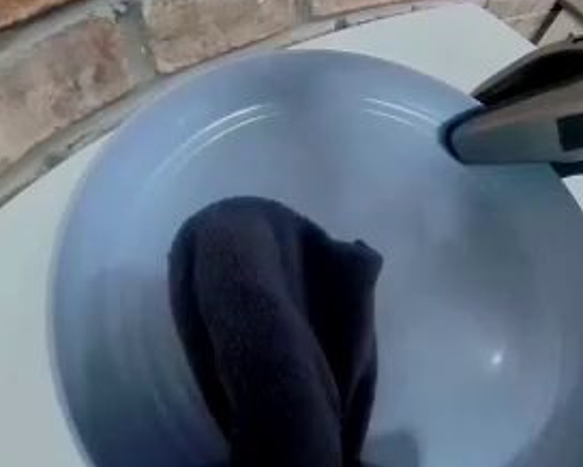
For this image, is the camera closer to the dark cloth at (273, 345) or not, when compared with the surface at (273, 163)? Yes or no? Yes.
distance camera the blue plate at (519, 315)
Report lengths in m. Maybe 0.15 m.
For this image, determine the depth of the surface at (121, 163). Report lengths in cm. About 13 cm from the camera.
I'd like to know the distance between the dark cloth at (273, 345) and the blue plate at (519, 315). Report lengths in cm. My estimate is 14 cm.
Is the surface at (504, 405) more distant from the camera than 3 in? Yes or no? Yes.
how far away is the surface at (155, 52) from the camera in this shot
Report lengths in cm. Close to 17 cm.
